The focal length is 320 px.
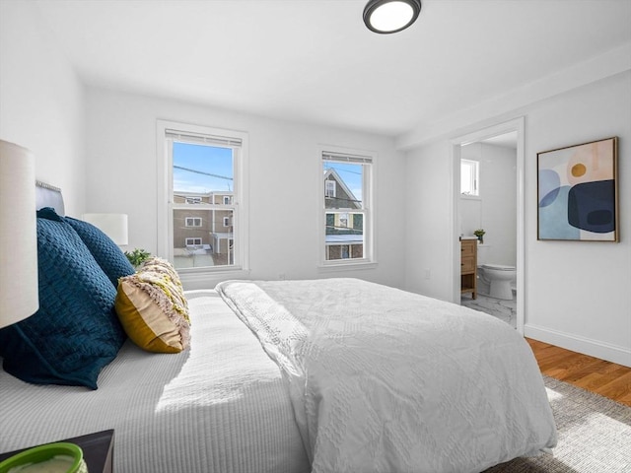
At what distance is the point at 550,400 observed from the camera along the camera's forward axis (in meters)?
2.09

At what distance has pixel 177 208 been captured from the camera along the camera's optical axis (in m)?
3.60

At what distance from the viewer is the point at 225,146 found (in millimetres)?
3756

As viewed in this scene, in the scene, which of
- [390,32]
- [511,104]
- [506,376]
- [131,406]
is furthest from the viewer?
[511,104]

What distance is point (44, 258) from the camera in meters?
1.01

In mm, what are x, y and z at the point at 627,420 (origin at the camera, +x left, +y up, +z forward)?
(-1833, -1080, 1872)

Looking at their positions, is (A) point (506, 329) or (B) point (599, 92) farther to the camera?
(B) point (599, 92)

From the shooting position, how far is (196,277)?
3611 millimetres

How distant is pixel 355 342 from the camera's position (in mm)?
1249

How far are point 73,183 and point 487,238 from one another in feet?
19.8

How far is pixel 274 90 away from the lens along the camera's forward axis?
3.22 m

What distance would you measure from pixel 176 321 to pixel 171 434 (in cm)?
49

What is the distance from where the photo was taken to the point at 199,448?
0.89 metres

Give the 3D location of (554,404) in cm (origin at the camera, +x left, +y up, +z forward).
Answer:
(-153, -108, 204)

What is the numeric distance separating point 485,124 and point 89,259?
396cm

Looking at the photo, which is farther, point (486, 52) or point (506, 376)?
point (486, 52)

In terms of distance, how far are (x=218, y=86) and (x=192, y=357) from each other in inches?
108

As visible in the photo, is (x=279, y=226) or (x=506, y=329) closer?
(x=506, y=329)

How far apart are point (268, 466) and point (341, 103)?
3445 mm

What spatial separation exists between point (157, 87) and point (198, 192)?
1137mm

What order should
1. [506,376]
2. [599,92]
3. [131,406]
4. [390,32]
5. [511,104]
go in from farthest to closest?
[511,104], [599,92], [390,32], [506,376], [131,406]

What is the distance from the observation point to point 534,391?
1.37 m

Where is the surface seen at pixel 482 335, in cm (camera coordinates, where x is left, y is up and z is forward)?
(-74, -44, 142)
